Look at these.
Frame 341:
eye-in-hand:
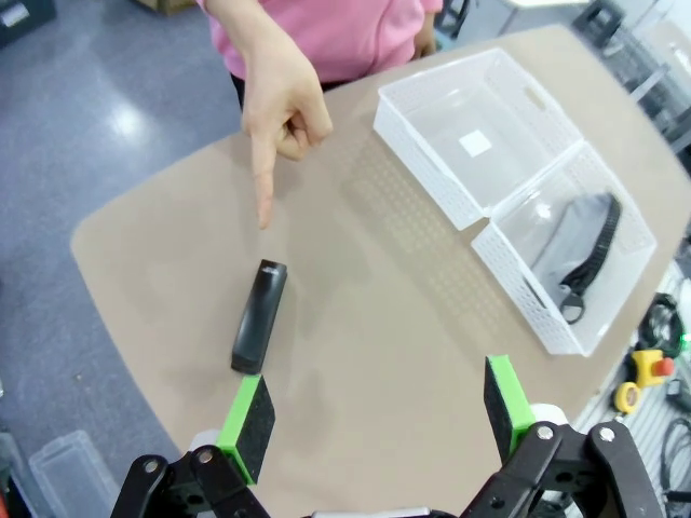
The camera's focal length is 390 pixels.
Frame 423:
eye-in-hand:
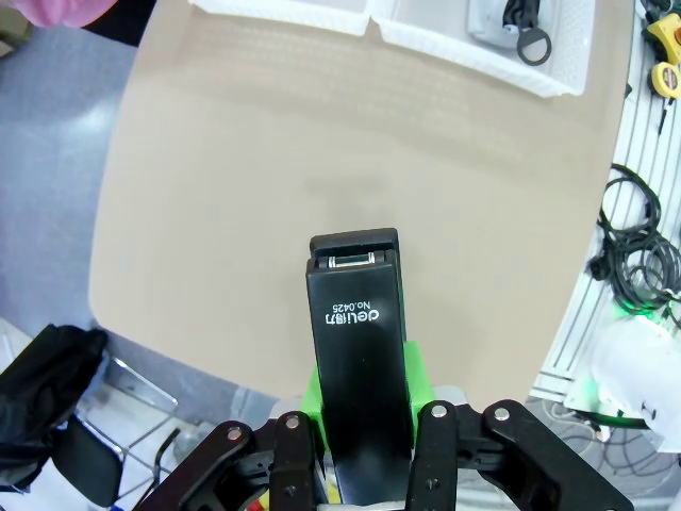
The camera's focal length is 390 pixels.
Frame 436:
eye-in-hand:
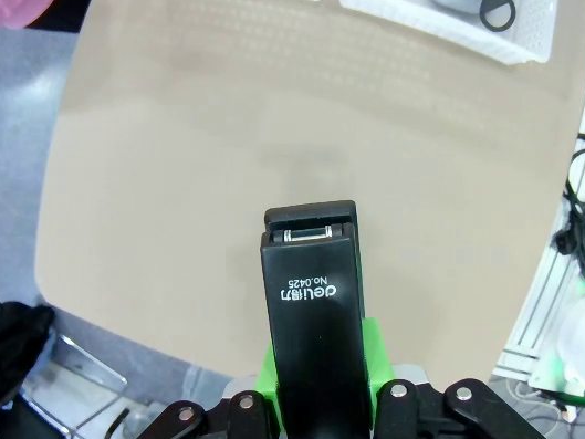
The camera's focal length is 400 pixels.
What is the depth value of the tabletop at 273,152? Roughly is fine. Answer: approximately 41 cm
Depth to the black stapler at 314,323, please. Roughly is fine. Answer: approximately 11 cm
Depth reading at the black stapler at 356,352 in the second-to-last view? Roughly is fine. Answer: approximately 11 cm
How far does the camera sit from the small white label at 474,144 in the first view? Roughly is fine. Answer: approximately 57 cm
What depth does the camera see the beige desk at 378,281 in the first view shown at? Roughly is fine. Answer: approximately 46 cm
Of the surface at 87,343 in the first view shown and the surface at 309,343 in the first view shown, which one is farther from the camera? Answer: the surface at 87,343 in the first view shown
